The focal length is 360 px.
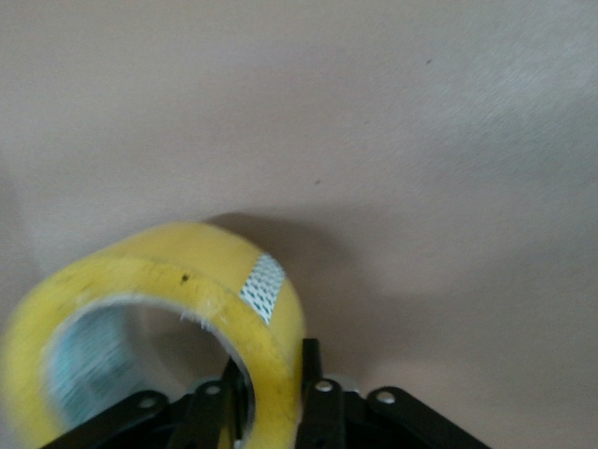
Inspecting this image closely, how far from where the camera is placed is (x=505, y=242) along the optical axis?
16.5 cm

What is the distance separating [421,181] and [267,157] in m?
0.075

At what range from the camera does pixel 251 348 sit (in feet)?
0.389

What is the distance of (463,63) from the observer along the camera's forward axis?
158 millimetres

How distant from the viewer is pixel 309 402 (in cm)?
10.8

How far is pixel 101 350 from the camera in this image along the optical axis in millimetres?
158

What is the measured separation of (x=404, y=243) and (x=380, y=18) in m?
0.104

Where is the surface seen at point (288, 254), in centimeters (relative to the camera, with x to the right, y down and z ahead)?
(-0.6, 1.5, 18.3)

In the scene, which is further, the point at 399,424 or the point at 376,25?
the point at 376,25

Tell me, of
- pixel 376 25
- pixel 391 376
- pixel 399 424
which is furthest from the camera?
pixel 391 376

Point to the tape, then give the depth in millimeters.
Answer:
[168,318], 186 millimeters

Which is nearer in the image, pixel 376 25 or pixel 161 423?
pixel 161 423

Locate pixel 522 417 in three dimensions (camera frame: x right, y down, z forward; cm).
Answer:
(10.7, 9.3, 17.3)

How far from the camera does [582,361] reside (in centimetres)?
16.5

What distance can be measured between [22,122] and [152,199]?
0.288ft

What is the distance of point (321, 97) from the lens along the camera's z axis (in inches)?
6.72

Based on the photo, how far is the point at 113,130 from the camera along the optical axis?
7.51 inches

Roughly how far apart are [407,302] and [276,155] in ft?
0.317
